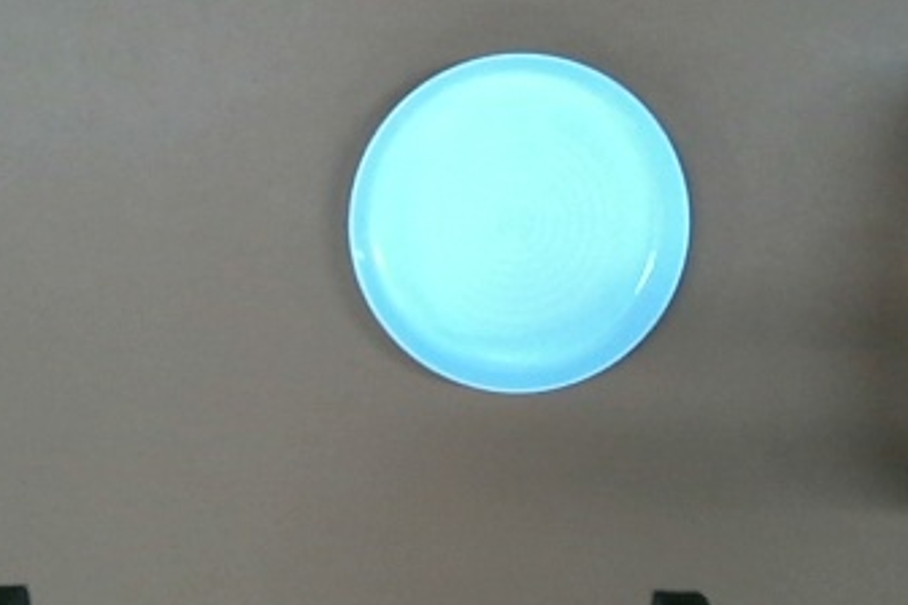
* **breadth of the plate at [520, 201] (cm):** 18.6
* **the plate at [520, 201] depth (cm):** 58.3
